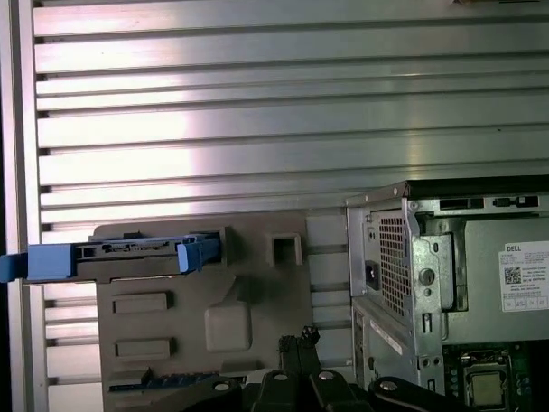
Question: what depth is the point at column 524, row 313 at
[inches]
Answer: 8.6 inches.

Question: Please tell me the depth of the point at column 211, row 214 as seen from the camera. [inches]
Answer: 14.8 inches.

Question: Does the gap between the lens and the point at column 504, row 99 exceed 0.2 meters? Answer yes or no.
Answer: Yes.

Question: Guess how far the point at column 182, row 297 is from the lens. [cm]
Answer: 35.9 centimeters.

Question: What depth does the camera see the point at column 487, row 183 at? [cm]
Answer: 20.8 centimeters.

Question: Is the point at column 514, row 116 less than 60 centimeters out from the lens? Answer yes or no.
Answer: Yes.

